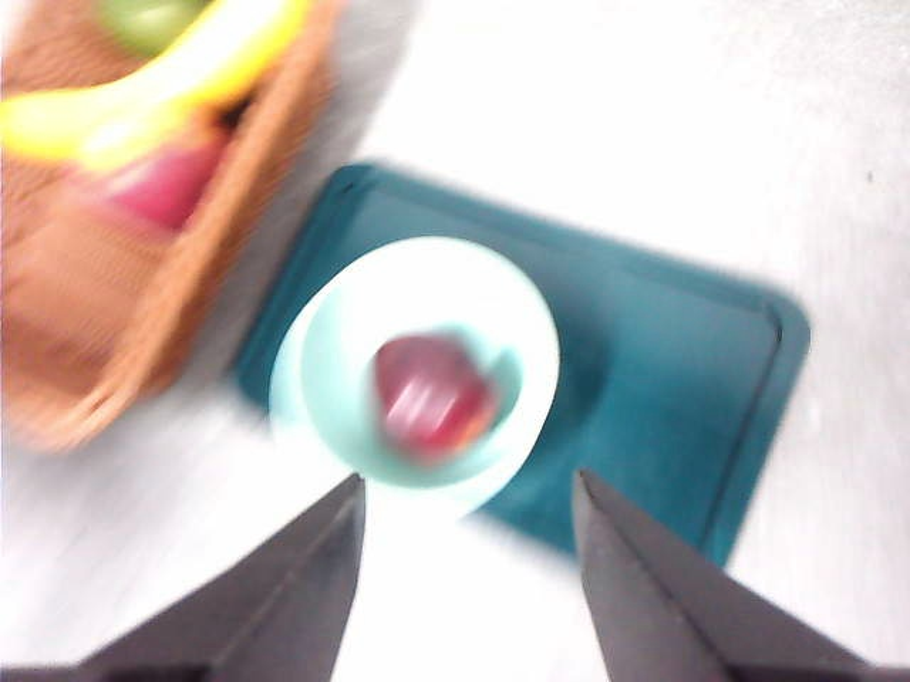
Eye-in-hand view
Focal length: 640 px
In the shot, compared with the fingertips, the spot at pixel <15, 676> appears lower.
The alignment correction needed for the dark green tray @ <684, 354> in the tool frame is 10 cm to the right and 5 cm down.
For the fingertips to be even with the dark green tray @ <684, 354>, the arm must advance 18 cm.
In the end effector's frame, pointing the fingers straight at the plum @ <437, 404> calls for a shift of 1 cm to the left and 5 cm down.
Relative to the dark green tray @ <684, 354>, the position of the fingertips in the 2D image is lower.
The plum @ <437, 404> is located 15 cm from the end effector's fingertips.
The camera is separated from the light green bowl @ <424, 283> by 31 cm.
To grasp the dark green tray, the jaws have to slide right.
